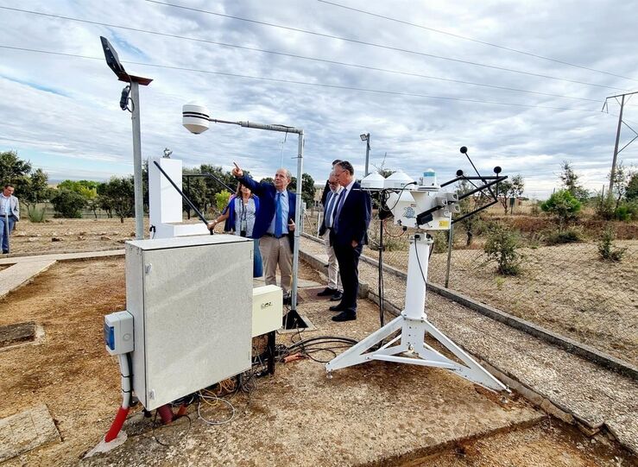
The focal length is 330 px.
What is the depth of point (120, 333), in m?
1.800
